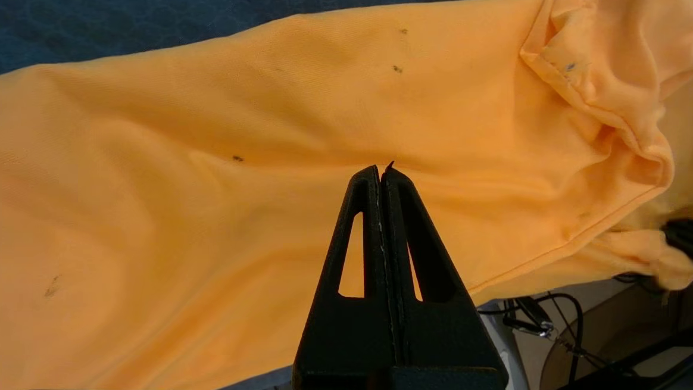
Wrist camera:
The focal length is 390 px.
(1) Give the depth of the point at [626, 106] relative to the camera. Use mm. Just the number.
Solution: 177
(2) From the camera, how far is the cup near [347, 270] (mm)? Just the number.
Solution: Can't see any cup.
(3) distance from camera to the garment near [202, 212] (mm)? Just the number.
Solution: 129
